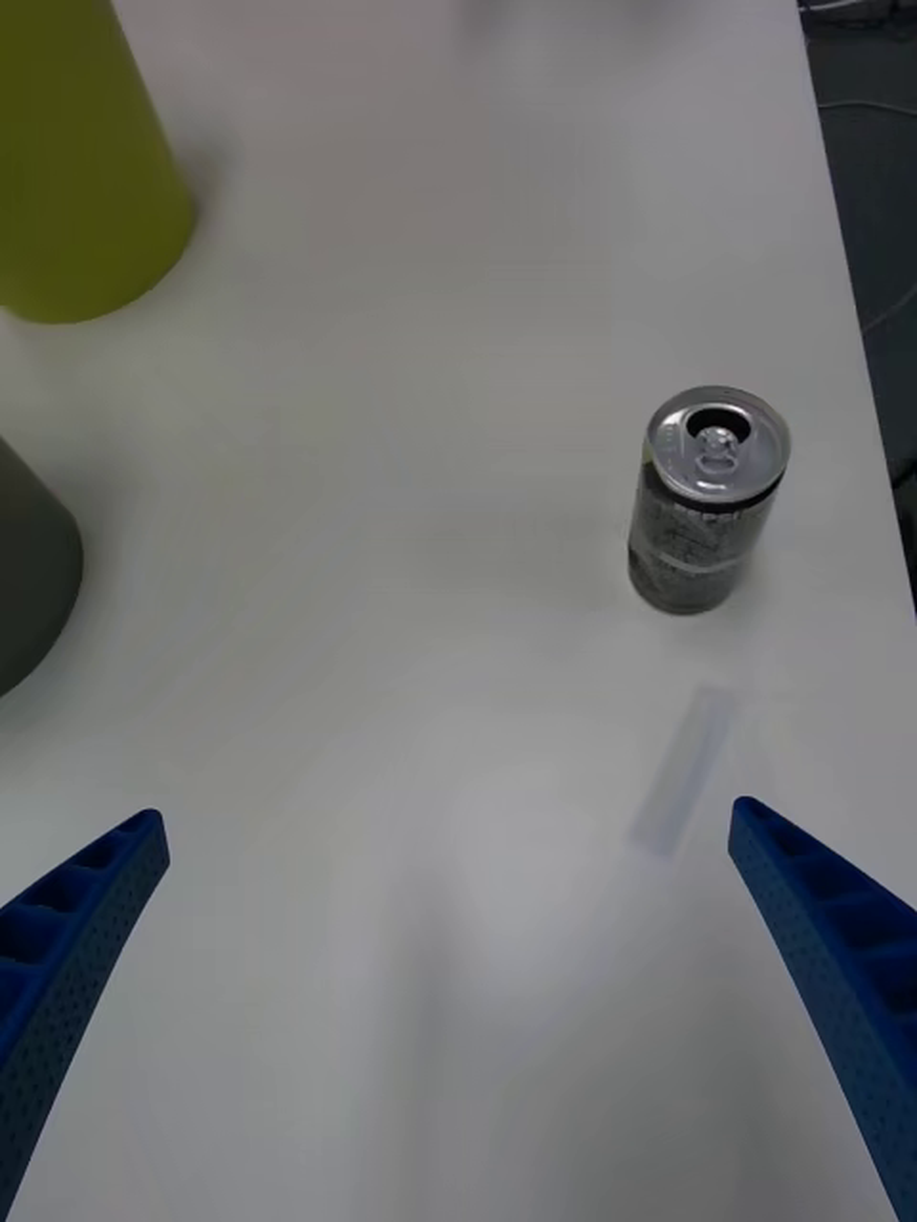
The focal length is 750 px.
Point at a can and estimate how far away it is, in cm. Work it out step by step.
Position in the image: (707, 478)
Edges: (639, 479), (764, 520)
Apparent size = sqrt((764 - 639)^2 + (520 - 479)^2) = 132 px
True size: about 5.0 cm
Depth = focal length * true size / apparent size = 750 * 5.0 / 132 = 28.4 cm
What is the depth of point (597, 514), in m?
0.390
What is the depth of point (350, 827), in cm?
34.1
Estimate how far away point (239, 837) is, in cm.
34.7
